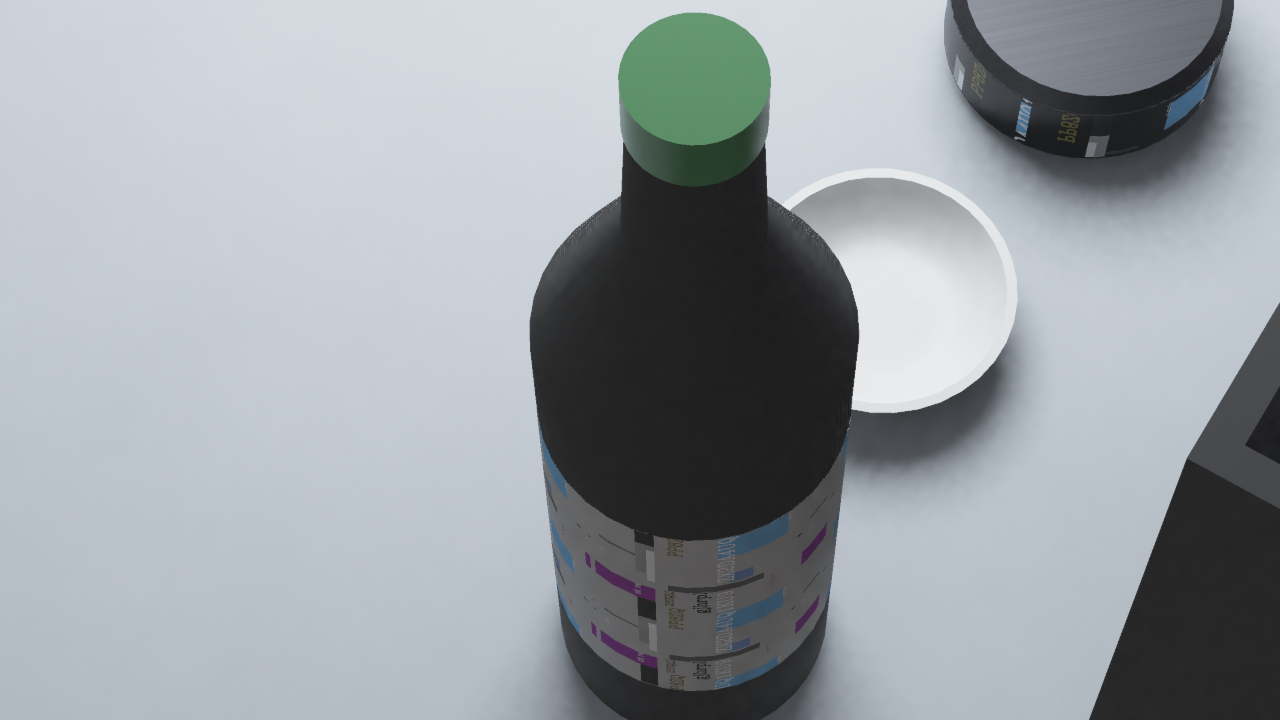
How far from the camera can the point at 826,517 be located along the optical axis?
0.760 metres

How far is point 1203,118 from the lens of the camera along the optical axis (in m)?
0.941

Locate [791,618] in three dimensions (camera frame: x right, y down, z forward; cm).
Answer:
(3.9, 6.7, 80.1)

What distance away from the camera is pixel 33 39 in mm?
959

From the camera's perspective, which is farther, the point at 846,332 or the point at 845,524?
the point at 845,524

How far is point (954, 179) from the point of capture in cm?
93.3

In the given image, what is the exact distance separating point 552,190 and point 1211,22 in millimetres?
203

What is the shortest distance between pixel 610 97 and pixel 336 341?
0.379ft

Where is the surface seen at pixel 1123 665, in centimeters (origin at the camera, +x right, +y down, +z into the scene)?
(12.1, 7.7, 77.2)

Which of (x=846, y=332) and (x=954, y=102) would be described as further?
(x=954, y=102)

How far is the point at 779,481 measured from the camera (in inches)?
27.78

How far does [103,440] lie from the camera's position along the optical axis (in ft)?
2.957

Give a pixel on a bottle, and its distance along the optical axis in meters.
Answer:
(694, 399), 0.675 meters

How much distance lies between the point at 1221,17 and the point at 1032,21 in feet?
0.185

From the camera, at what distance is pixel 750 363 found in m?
0.671

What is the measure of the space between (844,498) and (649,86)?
308mm

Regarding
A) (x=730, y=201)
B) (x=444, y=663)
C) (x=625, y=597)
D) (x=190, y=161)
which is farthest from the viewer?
(x=190, y=161)

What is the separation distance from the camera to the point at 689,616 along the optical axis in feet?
2.531
